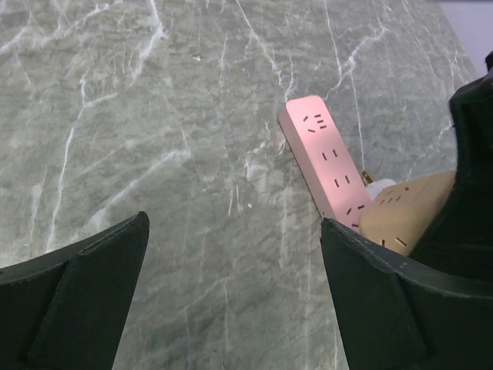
### With fake shallow focus locked on the nearest part of the scene, which of the tan socket cube at (394,221) or the pink power strip would look crisper?
The tan socket cube

### Cutting a taut straight cable from the camera to each object, which object, the tan socket cube at (394,221) or the pink power strip, gets the shorter cable?
The tan socket cube

### Should the camera swing right or left to bring the pink power strip toward the centre of the view?
Right

### Nudging the pink power strip sideways with fingers on its left side in the camera's view: toward the gripper or away from the gripper?
Away from the gripper

### Which vertical rule-of-thirds line is the tan socket cube at (394,221) farther from: left or right?
Left

